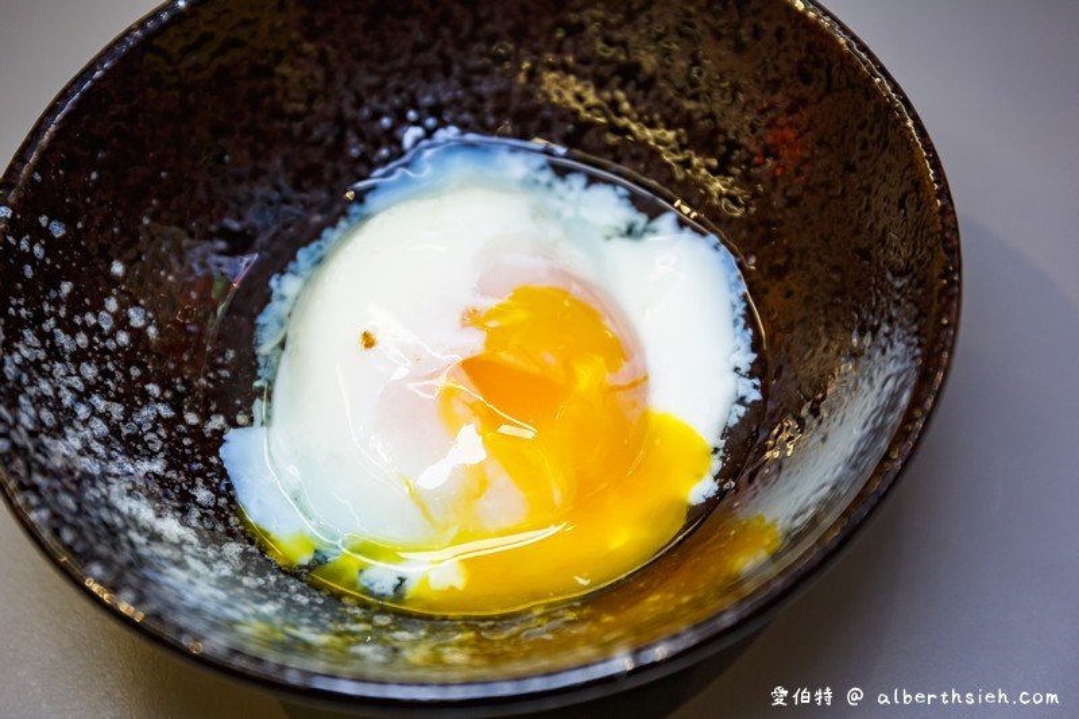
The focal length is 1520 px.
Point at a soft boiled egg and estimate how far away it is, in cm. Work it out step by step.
Location: (492, 387)
Edges: (246, 509), (731, 266)
Apparent size = sqrt((731 - 246)**2 + (509 - 266)**2) = 542 px
Physical size ~ 8.0 cm
Depth = focal length * physical size / apparent size = 1520 * 8.0 / 542 = 22.4 cm
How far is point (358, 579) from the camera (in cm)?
21.2
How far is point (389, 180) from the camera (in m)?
0.257
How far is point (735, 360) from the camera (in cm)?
22.9
